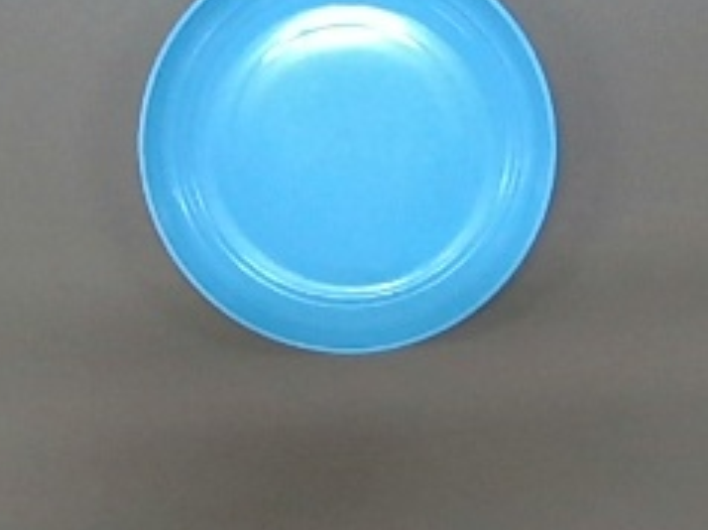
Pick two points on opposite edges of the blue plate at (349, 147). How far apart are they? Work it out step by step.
Real size ≈ 19.8 cm
Opposite edges: (138, 145), (557, 145)
Size in the image = 557 − 138 = 419 px
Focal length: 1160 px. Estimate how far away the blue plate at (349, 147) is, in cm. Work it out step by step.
Depth = focal length × real size ÷ size in the image = 1160 × 19.8 ÷ 419 = 54.8 cm
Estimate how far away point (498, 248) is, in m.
0.56
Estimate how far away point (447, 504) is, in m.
0.59
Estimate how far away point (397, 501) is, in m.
0.59
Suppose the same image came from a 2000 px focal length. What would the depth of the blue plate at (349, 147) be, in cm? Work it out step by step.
Depth = focal length × real size ÷ size in the image = 2000 × 19.8 ÷ 419 = 94.5 cm
